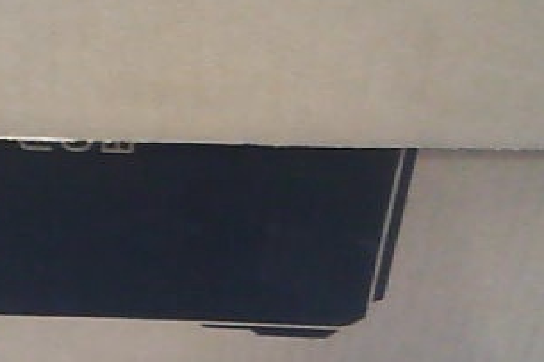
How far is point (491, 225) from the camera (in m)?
0.277
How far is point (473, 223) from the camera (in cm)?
27.7
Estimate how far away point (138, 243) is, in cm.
28.2
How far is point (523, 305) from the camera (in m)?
0.293
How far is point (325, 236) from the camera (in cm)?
27.8
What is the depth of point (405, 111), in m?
0.243
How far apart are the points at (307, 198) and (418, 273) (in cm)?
4.8
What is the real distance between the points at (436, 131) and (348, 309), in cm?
7.4
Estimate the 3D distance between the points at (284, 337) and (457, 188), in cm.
7.6
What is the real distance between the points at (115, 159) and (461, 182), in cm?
10.6
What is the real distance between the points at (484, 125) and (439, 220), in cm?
4.0
